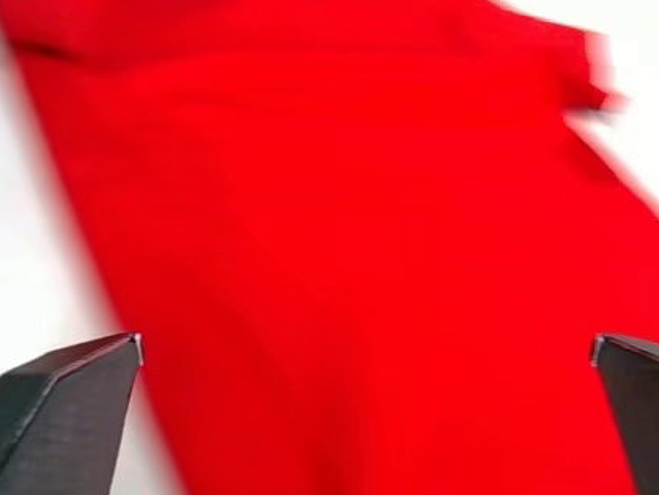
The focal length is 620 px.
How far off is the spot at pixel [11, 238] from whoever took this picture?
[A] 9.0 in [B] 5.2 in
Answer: [A]
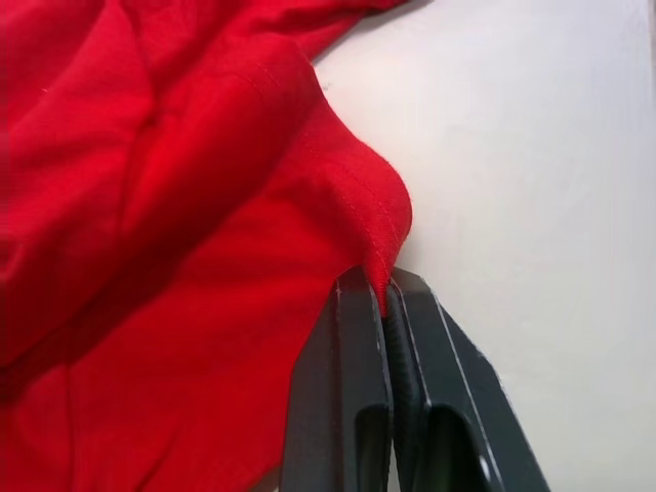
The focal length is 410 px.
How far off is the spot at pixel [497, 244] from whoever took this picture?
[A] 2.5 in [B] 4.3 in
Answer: [B]
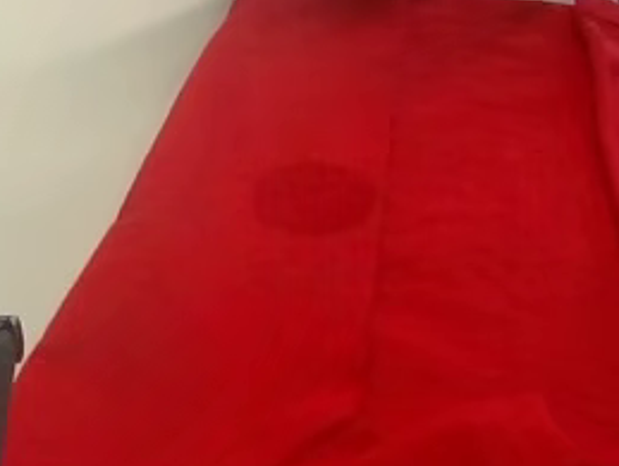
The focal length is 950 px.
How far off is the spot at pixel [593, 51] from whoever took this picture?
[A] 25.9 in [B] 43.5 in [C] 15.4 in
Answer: [C]
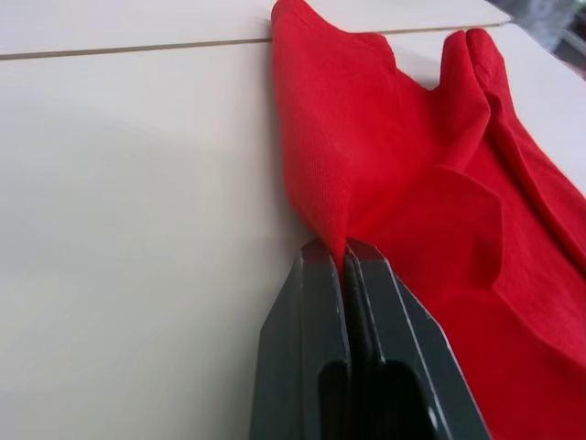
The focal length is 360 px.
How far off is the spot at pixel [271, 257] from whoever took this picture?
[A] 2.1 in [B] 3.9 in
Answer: [B]
